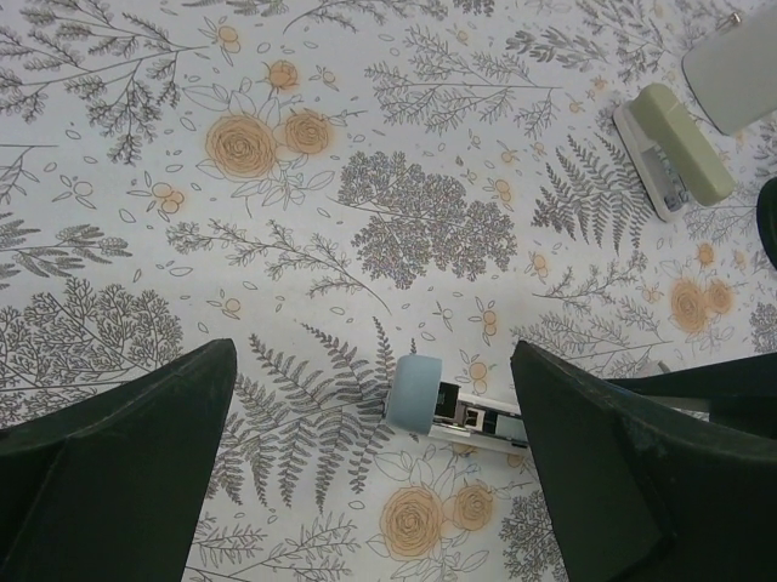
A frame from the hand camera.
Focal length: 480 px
Still short of the stapler at (678, 164) after the jaws advance 0.4 metres straight ahead?
[a] No
[b] Yes
[a] No
Does aligning the hand with the stapler at (678, 164) involve moving right?
[a] Yes
[b] No
[a] Yes
